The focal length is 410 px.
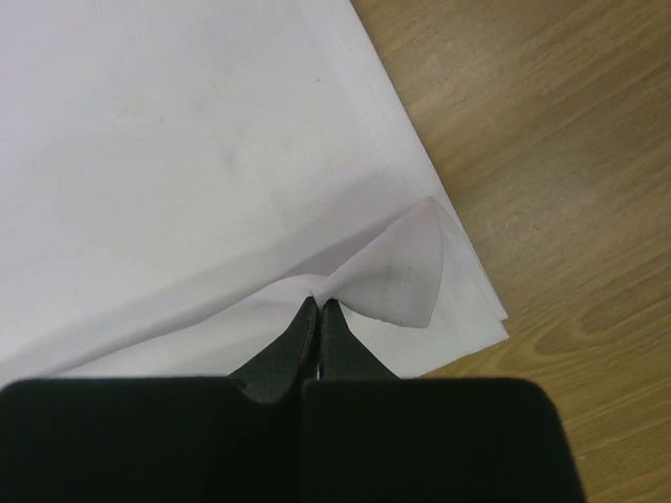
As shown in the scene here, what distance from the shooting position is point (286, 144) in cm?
19.0

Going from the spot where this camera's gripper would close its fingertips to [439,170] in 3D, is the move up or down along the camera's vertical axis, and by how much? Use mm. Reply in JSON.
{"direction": "up", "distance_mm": 57}

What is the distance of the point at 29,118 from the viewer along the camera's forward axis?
0.658 ft

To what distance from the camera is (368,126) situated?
0.184 metres

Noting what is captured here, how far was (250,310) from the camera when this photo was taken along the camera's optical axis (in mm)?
212

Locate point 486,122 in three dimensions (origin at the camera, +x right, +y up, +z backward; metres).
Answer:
(0.065, 0.057, -0.178)

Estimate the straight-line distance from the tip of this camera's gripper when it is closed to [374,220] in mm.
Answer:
61

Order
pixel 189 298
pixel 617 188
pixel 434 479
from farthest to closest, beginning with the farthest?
pixel 189 298 > pixel 617 188 > pixel 434 479

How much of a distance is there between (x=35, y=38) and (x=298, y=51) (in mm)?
126

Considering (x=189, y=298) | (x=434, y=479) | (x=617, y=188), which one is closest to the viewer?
(x=434, y=479)

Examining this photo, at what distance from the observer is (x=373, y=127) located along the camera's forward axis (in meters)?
0.184

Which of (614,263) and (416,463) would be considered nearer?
(416,463)

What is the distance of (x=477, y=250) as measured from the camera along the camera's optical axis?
19.2 centimetres

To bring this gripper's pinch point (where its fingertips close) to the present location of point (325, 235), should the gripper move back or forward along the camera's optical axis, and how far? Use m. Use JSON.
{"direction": "forward", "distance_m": 0.049}

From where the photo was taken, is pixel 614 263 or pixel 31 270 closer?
pixel 614 263

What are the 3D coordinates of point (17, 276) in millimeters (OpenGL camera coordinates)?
(-176, -12, -223)

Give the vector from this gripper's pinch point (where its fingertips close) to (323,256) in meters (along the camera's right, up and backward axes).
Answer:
(-0.001, 0.018, -0.052)

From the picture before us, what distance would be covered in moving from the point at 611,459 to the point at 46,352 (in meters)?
0.313

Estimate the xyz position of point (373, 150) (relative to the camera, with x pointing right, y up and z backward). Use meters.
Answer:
(0.016, 0.047, -0.186)

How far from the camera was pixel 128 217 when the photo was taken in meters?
0.207

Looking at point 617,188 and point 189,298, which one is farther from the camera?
point 189,298

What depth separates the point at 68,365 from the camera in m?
0.234

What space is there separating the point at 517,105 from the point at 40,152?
0.750ft

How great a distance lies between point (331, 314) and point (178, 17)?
15.3 cm

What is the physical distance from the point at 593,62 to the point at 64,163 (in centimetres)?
24.8

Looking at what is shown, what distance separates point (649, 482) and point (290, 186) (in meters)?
0.238

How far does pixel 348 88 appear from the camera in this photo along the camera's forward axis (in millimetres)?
181
